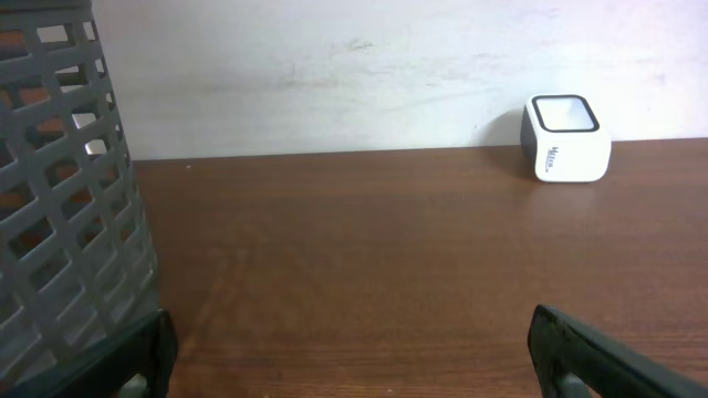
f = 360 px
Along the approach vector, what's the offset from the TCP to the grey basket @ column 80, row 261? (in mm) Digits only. 115
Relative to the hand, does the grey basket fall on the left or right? left
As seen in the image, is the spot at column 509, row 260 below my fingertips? no
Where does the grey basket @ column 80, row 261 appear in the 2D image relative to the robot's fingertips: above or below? above
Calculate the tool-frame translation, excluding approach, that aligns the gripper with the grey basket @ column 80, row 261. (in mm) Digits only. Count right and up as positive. (-175, -63)
